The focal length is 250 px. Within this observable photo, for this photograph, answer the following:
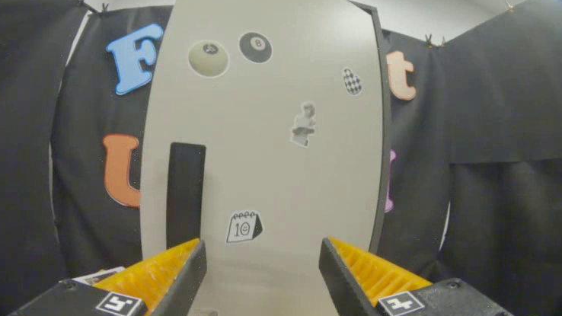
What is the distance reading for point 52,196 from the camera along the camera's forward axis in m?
0.687

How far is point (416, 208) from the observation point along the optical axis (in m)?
0.970

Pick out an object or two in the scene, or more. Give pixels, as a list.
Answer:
- shoe cabinet door (264,158)

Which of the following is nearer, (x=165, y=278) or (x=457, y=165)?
(x=165, y=278)

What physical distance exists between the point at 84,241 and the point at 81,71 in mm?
855

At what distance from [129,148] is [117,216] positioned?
30.6cm

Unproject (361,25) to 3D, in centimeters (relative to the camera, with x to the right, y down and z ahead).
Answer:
(16.3, -28.7, 38.8)

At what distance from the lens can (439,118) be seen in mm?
1004

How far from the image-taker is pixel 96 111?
0.759m

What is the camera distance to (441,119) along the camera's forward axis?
1003mm

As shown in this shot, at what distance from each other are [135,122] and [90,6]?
2.819 feet

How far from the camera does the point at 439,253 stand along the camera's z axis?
0.960 meters

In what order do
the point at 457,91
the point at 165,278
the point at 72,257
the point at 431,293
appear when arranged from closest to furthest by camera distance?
the point at 431,293 → the point at 165,278 → the point at 72,257 → the point at 457,91

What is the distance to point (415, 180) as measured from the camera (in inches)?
38.47

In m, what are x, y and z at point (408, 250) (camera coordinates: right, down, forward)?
(0.607, 0.497, 0.956)

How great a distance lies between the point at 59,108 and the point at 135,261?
2.664 ft

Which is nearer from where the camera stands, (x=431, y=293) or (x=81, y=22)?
(x=431, y=293)

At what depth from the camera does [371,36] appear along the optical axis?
1.321ft
